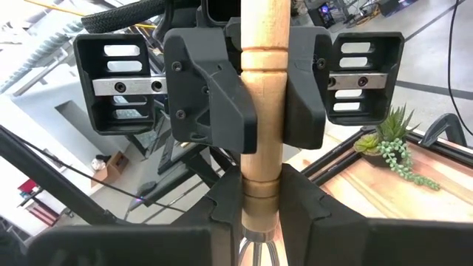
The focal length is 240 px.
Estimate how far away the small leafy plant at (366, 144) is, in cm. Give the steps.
Physical span ≈ 5.4 cm
Opposite edges: (353, 146), (377, 144)
Apparent span = √((377 − 353)² + (146 − 144)²) = 24 px
Distance from the camera = focal length × physical span / apparent span = 240 × 5.4 / 24 = 54.0 cm
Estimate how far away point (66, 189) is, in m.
0.54
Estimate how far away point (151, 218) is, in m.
3.06
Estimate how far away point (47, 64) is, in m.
4.81
